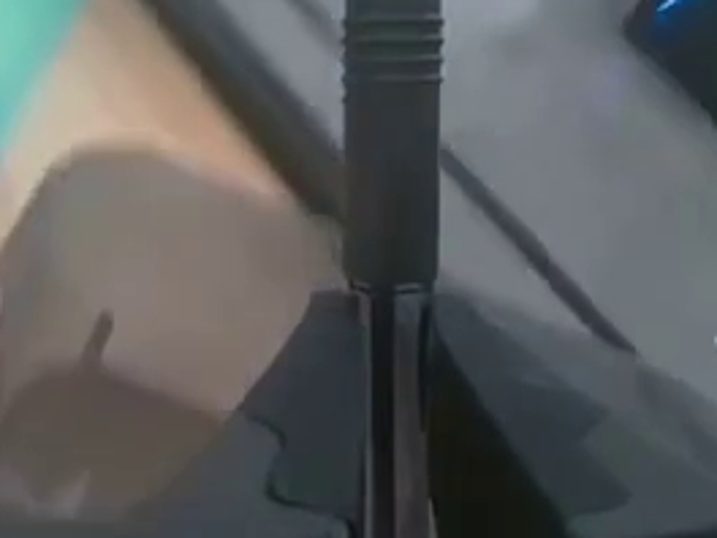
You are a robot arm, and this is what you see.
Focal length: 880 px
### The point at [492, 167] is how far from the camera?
202.4 cm.

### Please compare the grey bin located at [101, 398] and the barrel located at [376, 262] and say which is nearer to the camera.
The barrel.

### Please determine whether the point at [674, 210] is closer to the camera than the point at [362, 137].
No.

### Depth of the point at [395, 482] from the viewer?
9.1 cm.

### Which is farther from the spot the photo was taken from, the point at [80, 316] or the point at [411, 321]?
The point at [80, 316].

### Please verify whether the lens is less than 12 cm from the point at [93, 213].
No.

